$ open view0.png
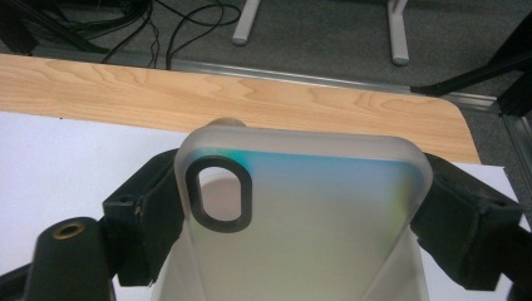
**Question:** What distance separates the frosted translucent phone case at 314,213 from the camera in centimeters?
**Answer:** Approximately 7.9 cm.

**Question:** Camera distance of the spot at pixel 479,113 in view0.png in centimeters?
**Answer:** Approximately 112.8 cm.

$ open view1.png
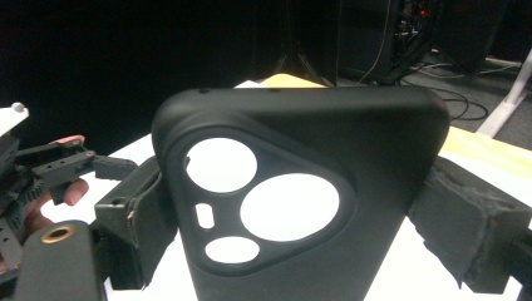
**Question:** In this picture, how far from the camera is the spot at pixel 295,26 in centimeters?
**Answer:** Approximately 144.6 cm.

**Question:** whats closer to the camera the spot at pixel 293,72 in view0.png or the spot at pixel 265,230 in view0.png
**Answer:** The spot at pixel 265,230 in view0.png.

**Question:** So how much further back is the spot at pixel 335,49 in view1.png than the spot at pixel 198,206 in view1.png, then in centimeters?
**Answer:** Approximately 134.0 cm.

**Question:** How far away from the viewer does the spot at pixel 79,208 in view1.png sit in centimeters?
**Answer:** Approximately 37.3 cm.

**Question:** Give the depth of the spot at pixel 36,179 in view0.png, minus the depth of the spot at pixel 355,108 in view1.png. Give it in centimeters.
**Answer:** 15.5 cm.

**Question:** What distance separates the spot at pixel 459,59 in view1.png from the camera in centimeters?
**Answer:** Approximately 151.2 cm.

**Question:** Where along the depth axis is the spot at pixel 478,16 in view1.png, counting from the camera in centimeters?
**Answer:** Approximately 133.4 cm.

